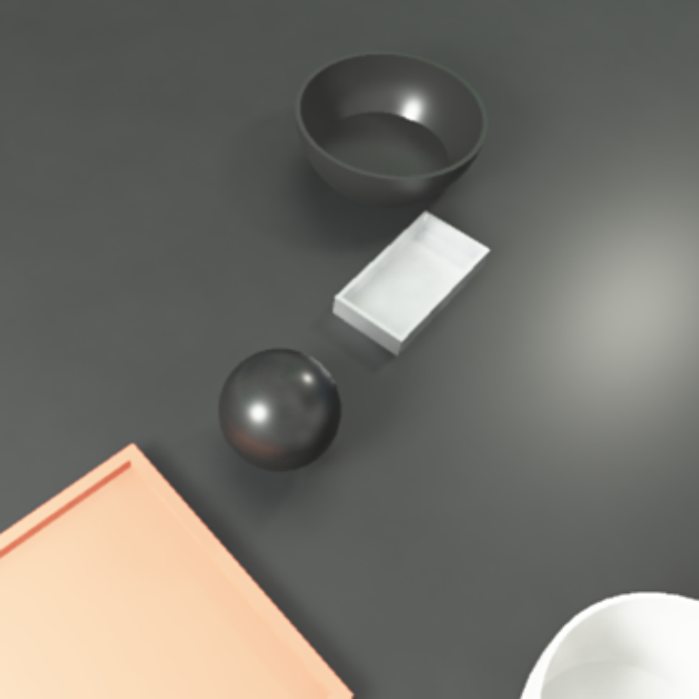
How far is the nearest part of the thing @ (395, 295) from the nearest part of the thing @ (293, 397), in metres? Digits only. 0.063
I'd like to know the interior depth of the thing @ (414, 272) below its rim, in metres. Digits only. 0.013
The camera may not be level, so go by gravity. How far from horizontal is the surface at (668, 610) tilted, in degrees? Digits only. 87
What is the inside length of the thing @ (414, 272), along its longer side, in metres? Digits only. 0.093
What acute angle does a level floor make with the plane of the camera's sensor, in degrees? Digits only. 36
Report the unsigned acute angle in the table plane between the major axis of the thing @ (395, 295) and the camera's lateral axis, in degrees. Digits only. 53
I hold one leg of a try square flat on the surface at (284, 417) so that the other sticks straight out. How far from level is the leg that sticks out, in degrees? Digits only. 52
